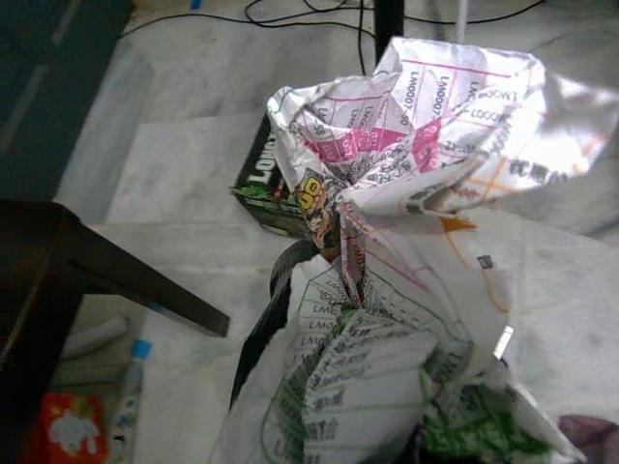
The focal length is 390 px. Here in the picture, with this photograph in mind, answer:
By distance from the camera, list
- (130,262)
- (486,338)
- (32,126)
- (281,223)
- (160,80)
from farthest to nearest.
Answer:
1. (160,80)
2. (32,126)
3. (281,223)
4. (130,262)
5. (486,338)

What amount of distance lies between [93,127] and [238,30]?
17.73 inches

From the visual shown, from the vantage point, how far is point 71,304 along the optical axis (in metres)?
0.364

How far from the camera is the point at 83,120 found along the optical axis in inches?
38.82

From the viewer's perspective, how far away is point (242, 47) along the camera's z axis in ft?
3.317

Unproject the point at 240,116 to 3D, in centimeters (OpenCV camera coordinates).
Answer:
(-16.3, -26.4, 91.6)

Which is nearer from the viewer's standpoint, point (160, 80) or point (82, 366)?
point (82, 366)

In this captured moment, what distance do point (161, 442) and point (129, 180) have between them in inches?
21.77

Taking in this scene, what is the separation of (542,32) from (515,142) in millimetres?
1022

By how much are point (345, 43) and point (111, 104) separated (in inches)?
24.09

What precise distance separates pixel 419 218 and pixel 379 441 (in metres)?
0.039

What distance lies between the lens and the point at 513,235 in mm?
683

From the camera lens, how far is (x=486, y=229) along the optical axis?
2.282 feet

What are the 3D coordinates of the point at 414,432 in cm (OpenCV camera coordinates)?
(1.7, 3.2, 6.2)

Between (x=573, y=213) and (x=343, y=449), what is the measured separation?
770mm

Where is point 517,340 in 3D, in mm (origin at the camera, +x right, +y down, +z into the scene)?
(326, 174, 617)

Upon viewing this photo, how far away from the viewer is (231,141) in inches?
35.16

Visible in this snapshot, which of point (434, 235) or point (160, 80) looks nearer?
point (434, 235)

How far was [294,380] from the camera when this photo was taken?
75 mm

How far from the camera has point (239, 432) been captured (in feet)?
0.243

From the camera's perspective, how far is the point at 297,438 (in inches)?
2.73

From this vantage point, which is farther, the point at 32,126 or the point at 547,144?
the point at 32,126

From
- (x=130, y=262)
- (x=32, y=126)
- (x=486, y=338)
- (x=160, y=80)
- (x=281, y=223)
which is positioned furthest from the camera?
(x=160, y=80)
